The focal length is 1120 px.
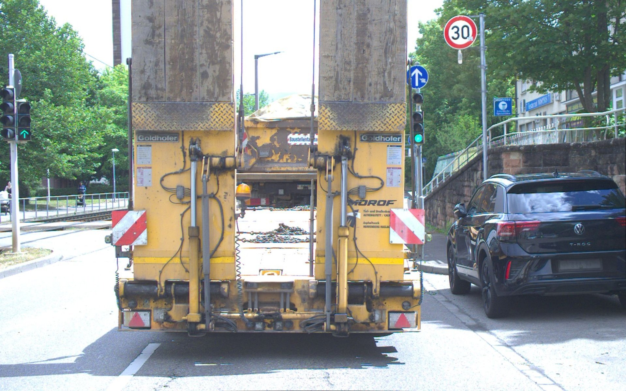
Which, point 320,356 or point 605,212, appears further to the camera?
point 605,212

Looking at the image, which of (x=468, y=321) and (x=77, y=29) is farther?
(x=77, y=29)

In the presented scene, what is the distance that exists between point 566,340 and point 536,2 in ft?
39.3

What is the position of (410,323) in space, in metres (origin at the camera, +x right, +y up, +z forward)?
(0.82, -1.09, 9.25)

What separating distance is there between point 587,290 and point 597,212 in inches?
32.3

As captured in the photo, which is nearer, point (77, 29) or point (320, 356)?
point (320, 356)

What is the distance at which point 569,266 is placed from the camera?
1158 centimetres

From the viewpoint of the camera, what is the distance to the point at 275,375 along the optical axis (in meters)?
8.81

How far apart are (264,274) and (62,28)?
184ft

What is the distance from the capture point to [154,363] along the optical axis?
9.32m

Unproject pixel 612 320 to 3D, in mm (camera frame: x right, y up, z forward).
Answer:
(3202, -1355, 11848)

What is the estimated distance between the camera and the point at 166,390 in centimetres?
819

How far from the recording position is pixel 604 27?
21995 mm

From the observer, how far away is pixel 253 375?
890 cm

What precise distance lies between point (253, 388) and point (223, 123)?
2134mm

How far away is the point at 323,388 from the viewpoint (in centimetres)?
827

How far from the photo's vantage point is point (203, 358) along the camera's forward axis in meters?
9.65

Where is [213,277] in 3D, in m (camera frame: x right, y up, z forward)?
(-0.78, -0.68, 8.89)

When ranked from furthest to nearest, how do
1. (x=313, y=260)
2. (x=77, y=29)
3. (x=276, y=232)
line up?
(x=77, y=29), (x=276, y=232), (x=313, y=260)

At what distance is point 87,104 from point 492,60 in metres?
43.3

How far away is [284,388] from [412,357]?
1.63 m

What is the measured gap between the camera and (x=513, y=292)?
1162 centimetres

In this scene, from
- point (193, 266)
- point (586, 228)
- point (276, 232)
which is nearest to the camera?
point (193, 266)
